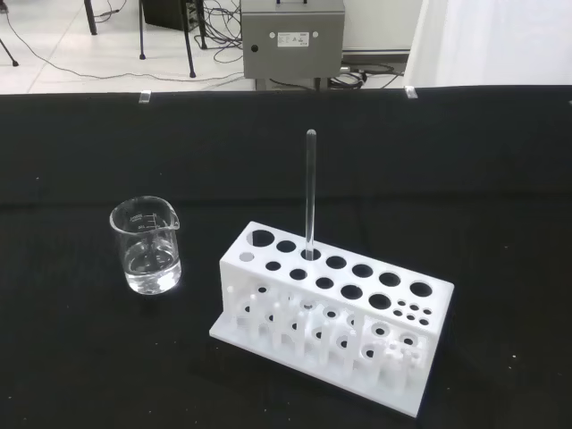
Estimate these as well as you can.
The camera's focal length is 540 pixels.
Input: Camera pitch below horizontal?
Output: 39 degrees
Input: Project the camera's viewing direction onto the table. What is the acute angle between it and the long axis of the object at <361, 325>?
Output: 66 degrees
